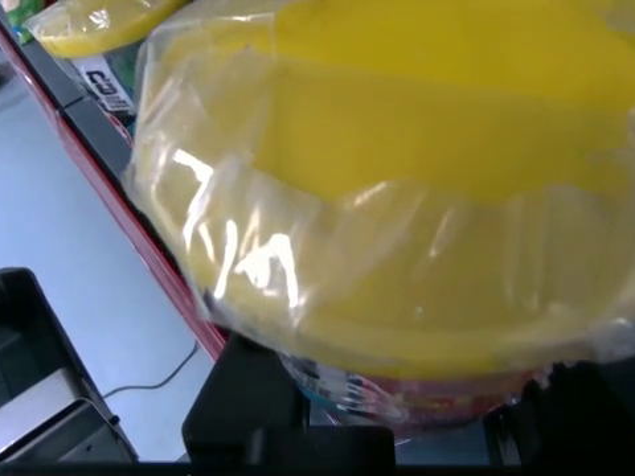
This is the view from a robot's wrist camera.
For the log: distance between the spot at pixel (25, 177) and the spot at pixel (87, 138) in cm? Digits only.
182

The spot at pixel (102, 440) or the spot at pixel (25, 165): which one is farther away from the camera?
spot at pixel (25, 165)

Which has the lower depth value, the spot at pixel (87, 288) or the spot at pixel (50, 160)?
spot at pixel (87, 288)

Are the camera and the spot at pixel (87, 138) separated by more than 90 cm?
no

Need to know the nearer one: the spot at pixel (25, 177) or the spot at pixel (155, 343).
spot at pixel (155, 343)

